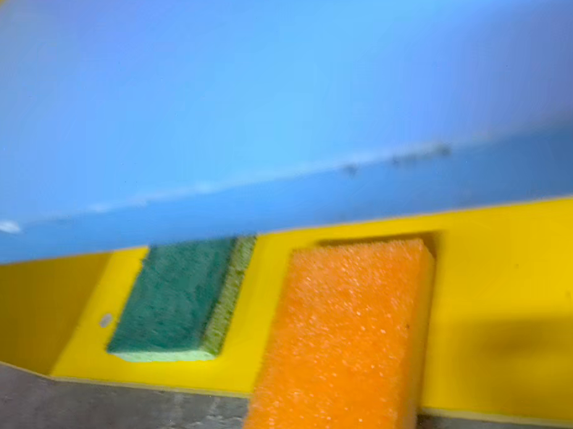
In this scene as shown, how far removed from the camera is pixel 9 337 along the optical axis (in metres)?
0.298

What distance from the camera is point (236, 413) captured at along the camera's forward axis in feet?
0.722

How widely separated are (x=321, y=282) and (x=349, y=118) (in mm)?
139

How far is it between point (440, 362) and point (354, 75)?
0.434 ft

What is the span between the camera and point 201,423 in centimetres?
23.0

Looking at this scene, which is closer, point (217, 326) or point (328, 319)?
point (328, 319)

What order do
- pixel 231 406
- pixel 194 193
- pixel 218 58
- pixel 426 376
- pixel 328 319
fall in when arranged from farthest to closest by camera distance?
pixel 231 406 > pixel 328 319 > pixel 426 376 > pixel 218 58 > pixel 194 193

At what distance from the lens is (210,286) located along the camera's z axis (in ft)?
0.779

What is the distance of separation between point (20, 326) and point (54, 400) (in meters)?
0.052

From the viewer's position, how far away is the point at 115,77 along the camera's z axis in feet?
0.399

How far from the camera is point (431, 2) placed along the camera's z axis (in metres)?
0.066

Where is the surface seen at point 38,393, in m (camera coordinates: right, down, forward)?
(-0.164, 0.117, 0.327)

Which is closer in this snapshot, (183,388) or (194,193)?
(194,193)

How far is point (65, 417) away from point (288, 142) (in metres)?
0.297

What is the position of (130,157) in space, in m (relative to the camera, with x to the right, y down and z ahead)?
(-0.029, -0.010, 0.091)

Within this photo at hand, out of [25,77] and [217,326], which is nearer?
[25,77]

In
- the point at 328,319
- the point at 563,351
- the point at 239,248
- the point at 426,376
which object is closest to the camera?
the point at 563,351

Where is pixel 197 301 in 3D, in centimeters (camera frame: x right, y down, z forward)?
(-4.4, 4.4, 23.7)

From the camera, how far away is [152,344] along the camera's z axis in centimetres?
23.8

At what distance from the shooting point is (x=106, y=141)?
3.98 inches

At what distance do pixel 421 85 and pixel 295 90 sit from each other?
0.92 inches

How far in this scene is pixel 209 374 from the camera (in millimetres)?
229

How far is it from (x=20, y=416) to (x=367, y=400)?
0.275m
